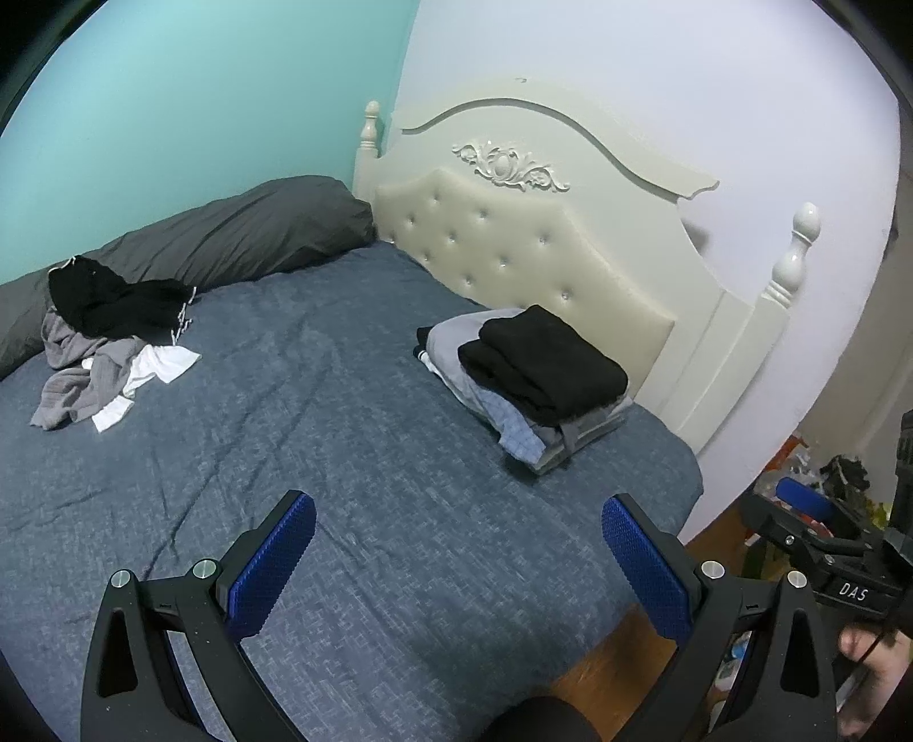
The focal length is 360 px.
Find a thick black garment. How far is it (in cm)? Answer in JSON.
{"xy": [534, 359], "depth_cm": 51.0}
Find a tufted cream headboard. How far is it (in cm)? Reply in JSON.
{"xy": [514, 189], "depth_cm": 77.2}
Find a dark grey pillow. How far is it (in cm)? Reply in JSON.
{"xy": [290, 222], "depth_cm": 90.0}
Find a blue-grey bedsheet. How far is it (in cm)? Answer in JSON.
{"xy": [451, 580], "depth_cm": 40.8}
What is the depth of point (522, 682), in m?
0.307
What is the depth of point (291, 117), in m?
0.872
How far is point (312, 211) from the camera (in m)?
0.935
